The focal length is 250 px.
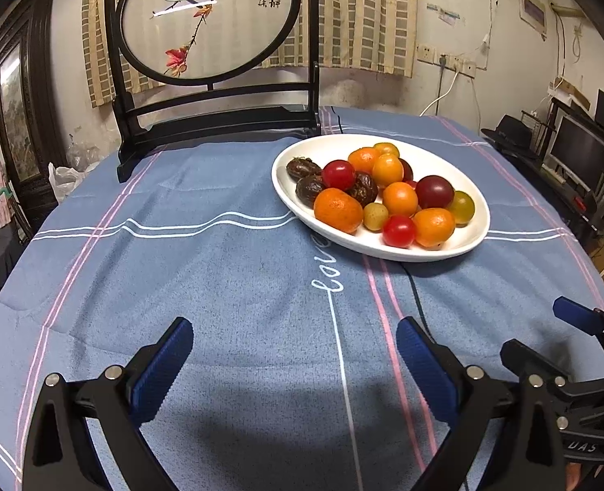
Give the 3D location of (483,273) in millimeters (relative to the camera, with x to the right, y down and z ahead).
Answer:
(182, 27, 201)

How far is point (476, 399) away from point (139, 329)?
21.1 centimetres

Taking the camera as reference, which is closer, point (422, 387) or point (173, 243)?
point (422, 387)

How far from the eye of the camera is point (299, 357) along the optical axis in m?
0.154

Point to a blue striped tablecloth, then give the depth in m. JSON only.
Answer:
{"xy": [215, 276], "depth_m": 0.198}

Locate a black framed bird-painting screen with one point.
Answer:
(210, 31)

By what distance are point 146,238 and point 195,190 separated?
0.320 ft

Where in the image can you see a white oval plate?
(466,243)

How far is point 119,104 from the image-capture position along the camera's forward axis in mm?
298

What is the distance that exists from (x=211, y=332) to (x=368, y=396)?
116 mm

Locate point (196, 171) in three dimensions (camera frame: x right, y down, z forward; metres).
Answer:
(-0.154, -0.109, 0.334)

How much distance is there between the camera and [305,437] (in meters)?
0.114

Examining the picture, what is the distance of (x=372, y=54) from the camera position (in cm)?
69.4

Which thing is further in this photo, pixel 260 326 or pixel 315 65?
pixel 315 65

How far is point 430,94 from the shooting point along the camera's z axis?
90.8cm

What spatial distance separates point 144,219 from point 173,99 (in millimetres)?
233

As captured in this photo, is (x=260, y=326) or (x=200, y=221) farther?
(x=200, y=221)

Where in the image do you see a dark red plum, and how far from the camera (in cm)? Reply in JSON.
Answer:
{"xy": [434, 191], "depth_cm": 21.7}

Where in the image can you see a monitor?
[579,153]

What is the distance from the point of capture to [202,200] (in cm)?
28.2

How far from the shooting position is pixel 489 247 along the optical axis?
0.754 ft

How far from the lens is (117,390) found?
2.02 inches
